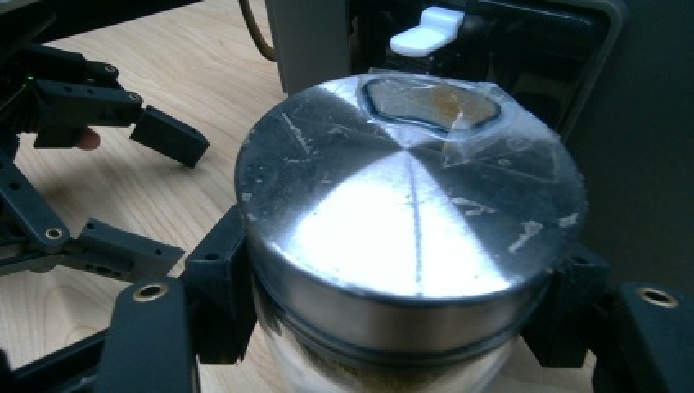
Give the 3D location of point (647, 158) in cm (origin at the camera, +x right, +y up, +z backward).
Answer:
(7.3, 0.9, -8.6)

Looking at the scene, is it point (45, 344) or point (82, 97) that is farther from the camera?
point (82, 97)

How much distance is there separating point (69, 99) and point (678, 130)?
0.20m

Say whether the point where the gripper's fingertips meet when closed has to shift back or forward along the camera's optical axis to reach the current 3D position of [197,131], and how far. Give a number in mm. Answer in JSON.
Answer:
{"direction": "forward", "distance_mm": 80}

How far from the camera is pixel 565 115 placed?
0.09 meters

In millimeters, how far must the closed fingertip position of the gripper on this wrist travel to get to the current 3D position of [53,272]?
142

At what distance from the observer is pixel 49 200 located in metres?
0.18

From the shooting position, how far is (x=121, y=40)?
35.2 cm

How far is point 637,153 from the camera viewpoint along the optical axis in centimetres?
8.7

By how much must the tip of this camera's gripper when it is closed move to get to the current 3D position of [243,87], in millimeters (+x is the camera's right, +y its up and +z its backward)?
(-89, 91, -162)

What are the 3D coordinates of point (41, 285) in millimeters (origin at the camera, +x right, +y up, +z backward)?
(-126, -37, -146)

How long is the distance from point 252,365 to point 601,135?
0.12 meters

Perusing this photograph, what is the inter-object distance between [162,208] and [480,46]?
0.16 meters

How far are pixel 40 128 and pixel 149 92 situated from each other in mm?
138

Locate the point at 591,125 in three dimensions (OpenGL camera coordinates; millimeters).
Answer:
(62, 18, -90)

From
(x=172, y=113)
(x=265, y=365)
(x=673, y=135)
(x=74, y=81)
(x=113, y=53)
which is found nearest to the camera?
(x=673, y=135)

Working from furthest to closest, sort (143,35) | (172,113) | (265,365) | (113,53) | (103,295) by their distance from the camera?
(143,35) → (113,53) → (172,113) → (103,295) → (265,365)

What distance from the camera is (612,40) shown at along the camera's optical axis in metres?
0.08

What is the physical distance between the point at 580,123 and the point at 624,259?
44 mm

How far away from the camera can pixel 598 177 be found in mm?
96

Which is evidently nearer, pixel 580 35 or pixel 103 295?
pixel 580 35

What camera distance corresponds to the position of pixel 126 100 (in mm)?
166

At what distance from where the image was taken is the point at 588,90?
8.6 centimetres

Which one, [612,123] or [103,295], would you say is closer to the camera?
[612,123]

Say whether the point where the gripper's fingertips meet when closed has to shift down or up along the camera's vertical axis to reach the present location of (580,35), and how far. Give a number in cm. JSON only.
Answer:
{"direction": "up", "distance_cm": 4.4}

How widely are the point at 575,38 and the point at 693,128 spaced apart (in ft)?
0.10

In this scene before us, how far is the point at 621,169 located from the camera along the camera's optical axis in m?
0.09
